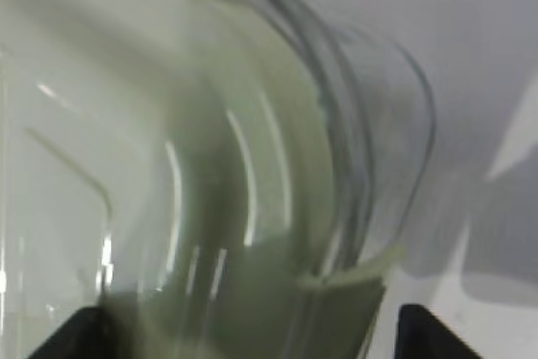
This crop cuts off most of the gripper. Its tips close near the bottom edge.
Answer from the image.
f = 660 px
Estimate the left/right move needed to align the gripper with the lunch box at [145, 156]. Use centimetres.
1.5 cm to the left
